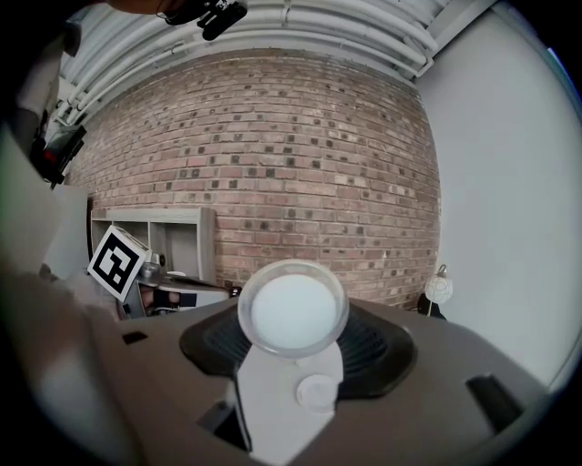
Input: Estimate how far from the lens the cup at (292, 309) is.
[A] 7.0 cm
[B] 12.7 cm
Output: [A]
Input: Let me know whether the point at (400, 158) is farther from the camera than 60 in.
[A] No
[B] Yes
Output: [A]
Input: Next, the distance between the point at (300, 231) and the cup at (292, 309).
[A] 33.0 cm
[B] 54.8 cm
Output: [B]
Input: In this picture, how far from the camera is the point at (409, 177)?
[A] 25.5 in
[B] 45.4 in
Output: [A]
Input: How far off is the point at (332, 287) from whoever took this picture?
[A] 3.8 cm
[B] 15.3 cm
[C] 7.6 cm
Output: [C]
